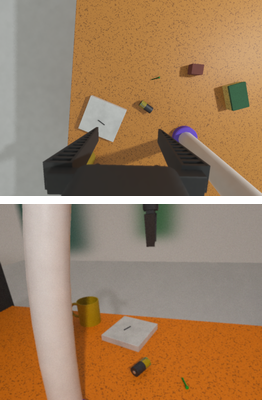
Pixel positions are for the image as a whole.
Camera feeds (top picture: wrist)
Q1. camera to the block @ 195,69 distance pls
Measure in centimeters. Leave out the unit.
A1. 39.2

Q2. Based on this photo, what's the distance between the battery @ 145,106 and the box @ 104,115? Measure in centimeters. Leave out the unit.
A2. 15.4

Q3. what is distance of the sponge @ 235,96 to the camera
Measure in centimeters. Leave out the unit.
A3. 40.1

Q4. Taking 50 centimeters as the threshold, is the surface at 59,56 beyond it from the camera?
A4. yes

